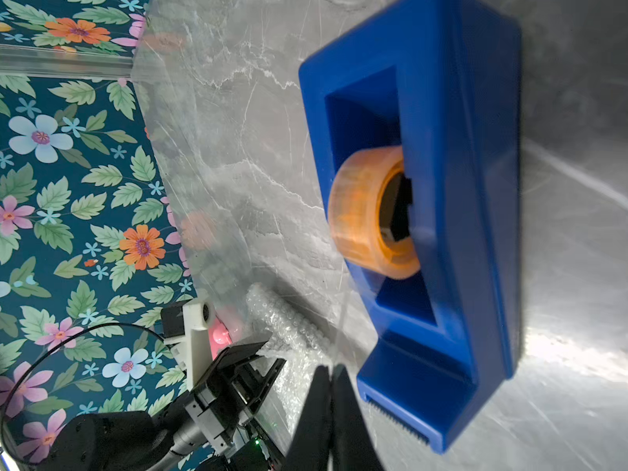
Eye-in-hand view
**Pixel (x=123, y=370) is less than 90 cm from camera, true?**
yes

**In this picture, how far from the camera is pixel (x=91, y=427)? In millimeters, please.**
Somewhere near 247 mm.

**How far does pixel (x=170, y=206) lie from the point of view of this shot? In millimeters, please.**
Approximately 612 mm.

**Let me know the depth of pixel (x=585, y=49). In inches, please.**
It's 3.6 in away.

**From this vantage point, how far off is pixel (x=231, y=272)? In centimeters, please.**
The camera is 40.6 cm from pixel (x=231, y=272).

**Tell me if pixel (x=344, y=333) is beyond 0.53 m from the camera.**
no

